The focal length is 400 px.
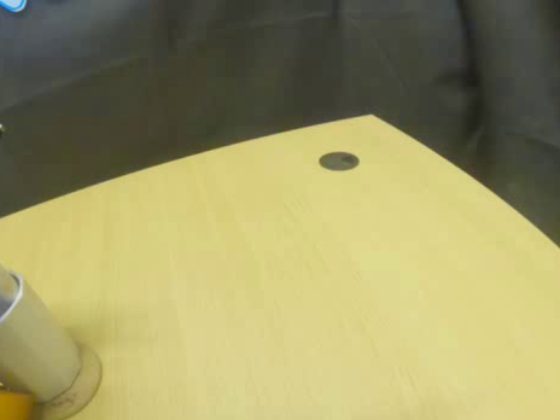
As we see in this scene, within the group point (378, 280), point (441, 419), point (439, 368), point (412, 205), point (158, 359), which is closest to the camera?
point (441, 419)

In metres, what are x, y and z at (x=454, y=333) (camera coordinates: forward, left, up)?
(0.274, -0.145, -0.102)

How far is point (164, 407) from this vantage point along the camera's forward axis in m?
0.24

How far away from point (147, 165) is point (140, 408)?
0.52 m

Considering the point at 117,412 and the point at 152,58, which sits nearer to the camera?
the point at 117,412

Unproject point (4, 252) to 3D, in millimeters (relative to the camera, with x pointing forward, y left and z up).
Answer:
(450, 391, -57)

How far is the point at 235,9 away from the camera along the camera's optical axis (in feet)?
1.82

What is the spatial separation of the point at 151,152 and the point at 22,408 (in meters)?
0.54

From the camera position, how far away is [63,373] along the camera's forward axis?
234mm

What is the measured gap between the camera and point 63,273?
1.290ft

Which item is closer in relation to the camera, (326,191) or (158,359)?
(158,359)

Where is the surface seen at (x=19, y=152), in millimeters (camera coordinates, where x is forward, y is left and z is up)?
(579, 453, 138)

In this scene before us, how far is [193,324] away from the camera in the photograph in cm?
31.1

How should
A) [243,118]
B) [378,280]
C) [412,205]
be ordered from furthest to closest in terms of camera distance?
[243,118] → [412,205] → [378,280]

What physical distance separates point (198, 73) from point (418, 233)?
44.4 centimetres

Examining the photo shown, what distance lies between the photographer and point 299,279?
0.35 meters

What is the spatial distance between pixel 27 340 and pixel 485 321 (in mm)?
353

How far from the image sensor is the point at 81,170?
2.078 ft

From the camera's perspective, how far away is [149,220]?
0.47m

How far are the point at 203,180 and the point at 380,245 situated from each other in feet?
0.93

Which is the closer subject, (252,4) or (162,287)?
(162,287)

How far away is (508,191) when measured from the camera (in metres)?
0.62

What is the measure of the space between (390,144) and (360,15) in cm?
27.3
